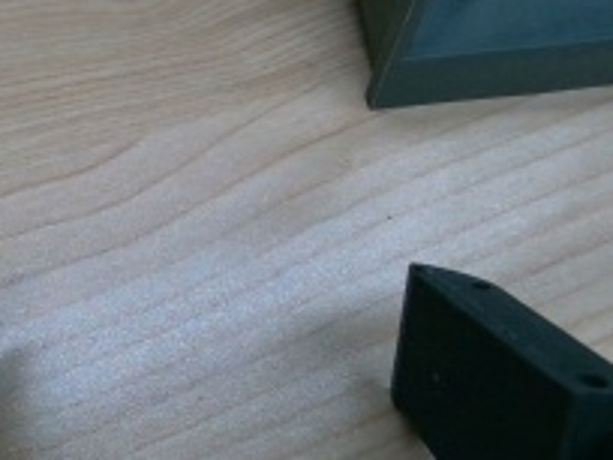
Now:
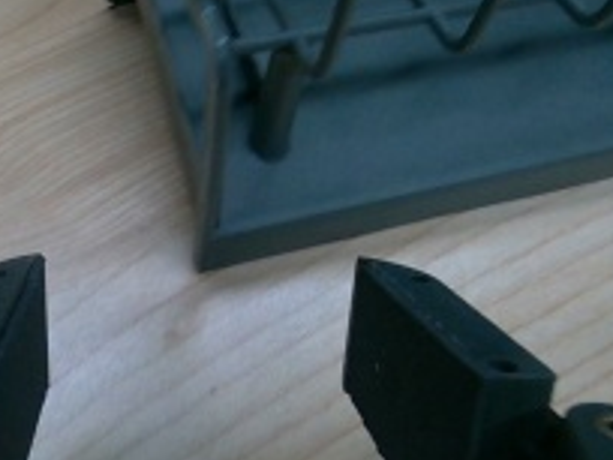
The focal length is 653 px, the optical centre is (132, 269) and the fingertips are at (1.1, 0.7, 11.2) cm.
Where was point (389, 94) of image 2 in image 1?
out of view
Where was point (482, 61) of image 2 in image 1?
out of view
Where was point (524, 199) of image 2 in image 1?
out of view
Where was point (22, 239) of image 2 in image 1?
[184, 62]
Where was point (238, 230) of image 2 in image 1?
[421, 68]
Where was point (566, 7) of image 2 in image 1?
out of view
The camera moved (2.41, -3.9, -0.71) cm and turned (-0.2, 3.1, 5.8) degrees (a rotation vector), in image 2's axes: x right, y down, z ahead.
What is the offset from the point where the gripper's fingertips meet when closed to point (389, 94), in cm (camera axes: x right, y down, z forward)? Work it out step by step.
Same point in image 1: out of view, so can't triangulate
Depth ≈ 15.5 cm
Right of the camera = (x − centre x) × depth ÷ focal length = (389 − 132) × 15.5 ÷ 653 = 6.1 cm
Down from the camera = (y − centre y) × depth ÷ focal length = (94 − 269) × 15.5 ÷ 653 = -4.2 cm
From the fingertips = (right, down, depth) − fingertips = (6.1, -4.2, 15.5) − (1.1, 0.7, 11.2) = (5.0, -4.9, 4.3) cm
Between the fingers? no
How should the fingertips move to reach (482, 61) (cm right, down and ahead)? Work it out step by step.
Same point in image 1: out of view, so can't triangulate
Depth ≈ 16.1 cm
Right of the camera = (x − centre x) × depth ÷ focal length = (482 − 132) × 16.1 ÷ 653 = 8.6 cm
Down from the camera = (y − centre y) × depth ÷ focal length = (61 − 269) × 16.1 ÷ 653 = -5.1 cm
From the fingertips = (right, down, depth) − fingertips = (8.6, -5.1, 16.1) − (1.1, 0.7, 11.2) = (7.5, -5.8, 4.9) cm
Between the fingers? no
